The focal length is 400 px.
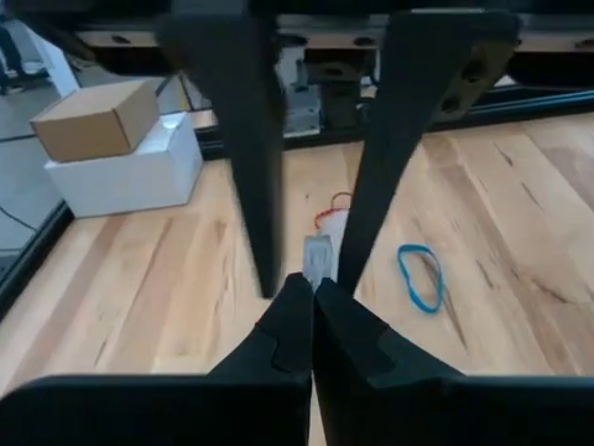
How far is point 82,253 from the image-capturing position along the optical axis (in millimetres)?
455

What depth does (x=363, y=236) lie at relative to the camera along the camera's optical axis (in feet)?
0.359

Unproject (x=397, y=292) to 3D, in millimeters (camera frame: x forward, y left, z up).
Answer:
(349, -86, -60)

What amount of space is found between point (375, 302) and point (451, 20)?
0.915 ft

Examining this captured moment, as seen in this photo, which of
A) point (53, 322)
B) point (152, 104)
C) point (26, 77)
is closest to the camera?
point (53, 322)

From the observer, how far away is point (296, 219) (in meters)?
0.444

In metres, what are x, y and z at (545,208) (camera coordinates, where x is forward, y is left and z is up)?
(0.402, -0.241, 0.014)

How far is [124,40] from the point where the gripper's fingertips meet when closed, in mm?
99

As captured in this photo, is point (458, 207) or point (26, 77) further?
point (26, 77)

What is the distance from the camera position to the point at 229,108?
10.8 centimetres

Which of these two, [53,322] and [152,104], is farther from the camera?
[152,104]

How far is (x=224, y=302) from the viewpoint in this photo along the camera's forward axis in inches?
14.45

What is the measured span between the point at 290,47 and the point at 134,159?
14.92 inches

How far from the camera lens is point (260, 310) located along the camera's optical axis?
0.355 metres

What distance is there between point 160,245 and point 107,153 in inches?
4.89

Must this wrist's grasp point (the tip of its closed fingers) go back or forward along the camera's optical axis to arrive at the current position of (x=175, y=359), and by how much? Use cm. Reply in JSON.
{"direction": "forward", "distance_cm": 21.6}

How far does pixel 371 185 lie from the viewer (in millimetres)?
107

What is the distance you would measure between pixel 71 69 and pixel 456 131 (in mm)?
3273

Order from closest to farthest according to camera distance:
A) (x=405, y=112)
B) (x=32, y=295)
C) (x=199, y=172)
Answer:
(x=405, y=112)
(x=32, y=295)
(x=199, y=172)

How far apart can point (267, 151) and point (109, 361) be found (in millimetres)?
305

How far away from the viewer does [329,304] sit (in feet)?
0.281

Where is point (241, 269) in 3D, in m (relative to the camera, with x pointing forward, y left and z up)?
(0.397, 0.055, -0.046)

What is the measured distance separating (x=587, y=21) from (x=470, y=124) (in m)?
0.460

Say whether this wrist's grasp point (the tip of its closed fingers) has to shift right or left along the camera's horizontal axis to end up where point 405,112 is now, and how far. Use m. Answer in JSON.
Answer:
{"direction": "right", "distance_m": 0.023}

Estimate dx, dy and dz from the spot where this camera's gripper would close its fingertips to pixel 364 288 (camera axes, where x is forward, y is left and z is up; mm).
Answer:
(248, -55, -37)

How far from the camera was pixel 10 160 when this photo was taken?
262.9cm

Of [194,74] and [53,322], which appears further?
[53,322]
